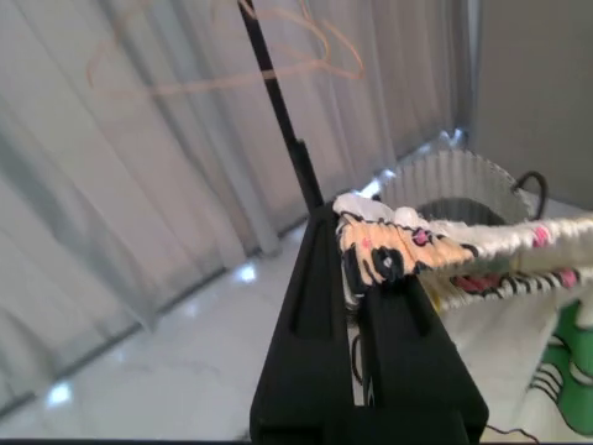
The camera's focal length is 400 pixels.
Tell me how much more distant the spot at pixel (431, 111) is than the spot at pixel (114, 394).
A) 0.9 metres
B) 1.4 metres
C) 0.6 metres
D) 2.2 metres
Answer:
C) 0.6 metres
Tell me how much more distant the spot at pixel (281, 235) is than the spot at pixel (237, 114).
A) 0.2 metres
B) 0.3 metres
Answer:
B) 0.3 metres
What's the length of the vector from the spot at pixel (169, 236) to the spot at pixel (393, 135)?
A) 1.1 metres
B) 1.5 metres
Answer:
A) 1.1 metres
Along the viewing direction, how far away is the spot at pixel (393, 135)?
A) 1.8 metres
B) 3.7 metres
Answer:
A) 1.8 metres
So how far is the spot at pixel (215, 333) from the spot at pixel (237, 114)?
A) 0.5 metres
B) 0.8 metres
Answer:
B) 0.8 metres
